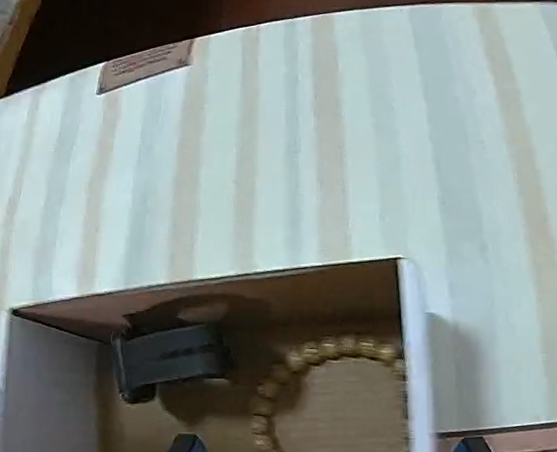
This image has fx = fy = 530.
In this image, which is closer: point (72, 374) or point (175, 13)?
Point (72, 374)
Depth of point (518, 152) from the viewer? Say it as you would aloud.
Twenty-four centimetres
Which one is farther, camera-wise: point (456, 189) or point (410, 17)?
Point (410, 17)
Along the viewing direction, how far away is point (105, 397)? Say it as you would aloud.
Twenty-six centimetres
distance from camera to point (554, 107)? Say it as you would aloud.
Twenty-four centimetres
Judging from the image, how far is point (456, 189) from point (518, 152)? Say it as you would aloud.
Four centimetres
